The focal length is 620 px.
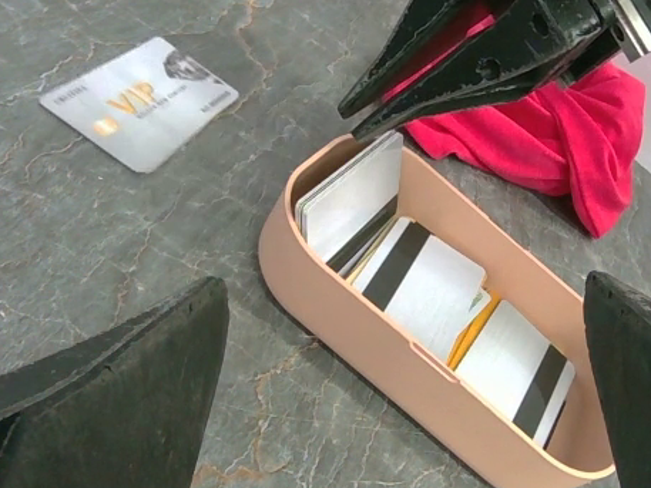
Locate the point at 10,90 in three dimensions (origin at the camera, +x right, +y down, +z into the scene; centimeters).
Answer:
(-13.5, -6.7, 28.3)

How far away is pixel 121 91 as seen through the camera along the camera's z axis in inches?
12.25

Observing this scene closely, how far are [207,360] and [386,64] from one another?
14.4 centimetres

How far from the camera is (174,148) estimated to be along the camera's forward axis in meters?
0.305

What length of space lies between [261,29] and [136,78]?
4.15 inches

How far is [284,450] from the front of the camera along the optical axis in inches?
9.54

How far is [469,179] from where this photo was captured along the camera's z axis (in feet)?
1.309

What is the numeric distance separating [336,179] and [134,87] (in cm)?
12.2

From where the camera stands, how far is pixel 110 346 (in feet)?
0.343

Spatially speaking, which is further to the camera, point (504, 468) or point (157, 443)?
point (504, 468)

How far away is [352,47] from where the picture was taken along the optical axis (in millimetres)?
428

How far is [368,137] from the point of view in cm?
25.5

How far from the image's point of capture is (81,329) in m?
0.237

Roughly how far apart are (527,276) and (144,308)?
186 mm

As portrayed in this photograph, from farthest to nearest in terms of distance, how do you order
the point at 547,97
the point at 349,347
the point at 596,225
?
the point at 596,225
the point at 547,97
the point at 349,347

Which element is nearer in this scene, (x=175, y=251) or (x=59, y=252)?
(x=59, y=252)

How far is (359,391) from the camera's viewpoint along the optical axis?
0.889 ft

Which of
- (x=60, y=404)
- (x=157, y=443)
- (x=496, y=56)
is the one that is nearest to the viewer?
(x=60, y=404)

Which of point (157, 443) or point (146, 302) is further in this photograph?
point (146, 302)

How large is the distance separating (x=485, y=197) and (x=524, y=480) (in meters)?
0.197

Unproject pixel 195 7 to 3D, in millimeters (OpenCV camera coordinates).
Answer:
(-77, -142, 376)

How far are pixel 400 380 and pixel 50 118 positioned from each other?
0.189 m

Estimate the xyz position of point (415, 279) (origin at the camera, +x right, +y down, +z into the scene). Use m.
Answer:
(0.044, 0.017, 0.298)
